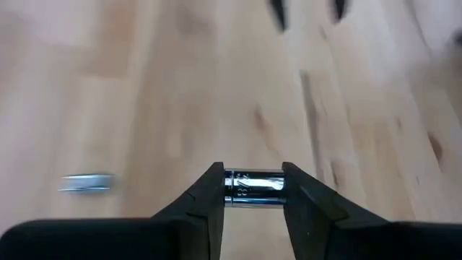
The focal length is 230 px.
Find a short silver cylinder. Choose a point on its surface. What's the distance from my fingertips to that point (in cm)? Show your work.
Where the fingertips would meet: at (254, 171), depth ≈ 10.9 cm
Short silver cylinder: at (252, 189), depth ≈ 9.1 cm
Ahead = object depth - fingertip depth = 9.1 - 10.9 = -1.8 cm
Right of the fingertips ≈ -0.2 cm
Down from the fingertips ≈ 0.4 cm
Total distance = sqrt(ahead^2 + right^2 + down^2) = sqrt((-1.8)^2 + (-0.2)^2 + 0.4^2) = 1.9 cm
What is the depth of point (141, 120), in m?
0.212
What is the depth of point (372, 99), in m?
0.252
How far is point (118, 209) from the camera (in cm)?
18.2
